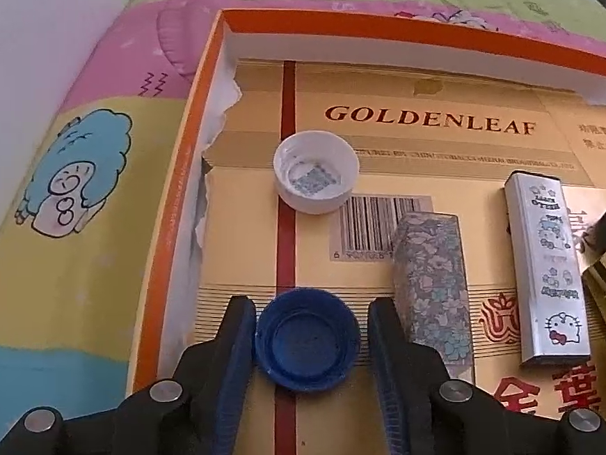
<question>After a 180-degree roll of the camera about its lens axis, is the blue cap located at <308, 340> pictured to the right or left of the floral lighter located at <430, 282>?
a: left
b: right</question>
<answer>b: right</answer>
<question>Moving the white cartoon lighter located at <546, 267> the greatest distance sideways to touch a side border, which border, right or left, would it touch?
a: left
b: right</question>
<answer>a: left</answer>
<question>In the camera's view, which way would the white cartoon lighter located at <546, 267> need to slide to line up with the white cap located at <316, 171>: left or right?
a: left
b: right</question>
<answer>a: left</answer>
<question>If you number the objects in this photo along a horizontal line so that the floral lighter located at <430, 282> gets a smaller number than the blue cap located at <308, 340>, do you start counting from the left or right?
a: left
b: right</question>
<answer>b: right</answer>
